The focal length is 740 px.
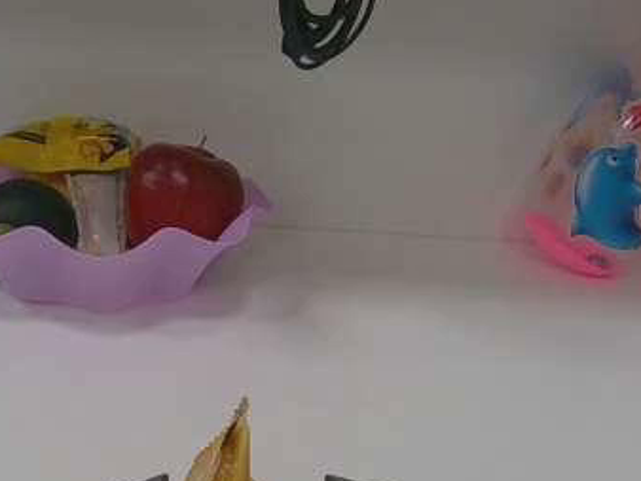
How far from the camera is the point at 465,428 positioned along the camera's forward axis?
365 mm

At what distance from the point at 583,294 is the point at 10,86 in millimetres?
441

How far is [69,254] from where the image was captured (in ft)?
1.251

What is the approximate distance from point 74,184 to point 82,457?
0.220 m

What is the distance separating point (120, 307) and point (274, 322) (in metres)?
0.092

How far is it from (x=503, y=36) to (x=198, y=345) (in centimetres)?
34.3

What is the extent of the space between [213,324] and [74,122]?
170 millimetres

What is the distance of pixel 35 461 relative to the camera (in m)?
0.289

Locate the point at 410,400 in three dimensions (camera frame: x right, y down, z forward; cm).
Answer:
(4.5, 8.2, 38.2)

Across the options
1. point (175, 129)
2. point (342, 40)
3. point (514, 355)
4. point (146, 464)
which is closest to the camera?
point (146, 464)

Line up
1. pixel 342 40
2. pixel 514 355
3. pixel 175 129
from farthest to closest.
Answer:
pixel 175 129, pixel 514 355, pixel 342 40

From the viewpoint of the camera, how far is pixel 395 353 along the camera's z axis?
0.427 metres

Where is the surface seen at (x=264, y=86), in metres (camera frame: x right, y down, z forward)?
(-0.044, -0.115, 0.576)

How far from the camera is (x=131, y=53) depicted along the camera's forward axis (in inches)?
21.67

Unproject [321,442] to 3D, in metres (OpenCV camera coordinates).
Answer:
(0.001, 0.092, 0.334)

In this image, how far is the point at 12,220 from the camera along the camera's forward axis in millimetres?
419

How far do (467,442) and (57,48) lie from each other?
39.8cm

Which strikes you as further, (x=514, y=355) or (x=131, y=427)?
(x=514, y=355)

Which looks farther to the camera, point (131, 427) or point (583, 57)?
point (583, 57)

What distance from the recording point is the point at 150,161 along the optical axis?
0.453 metres

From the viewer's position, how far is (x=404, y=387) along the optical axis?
39.3cm

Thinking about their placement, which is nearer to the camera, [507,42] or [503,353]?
[503,353]

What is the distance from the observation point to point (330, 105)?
0.590 meters
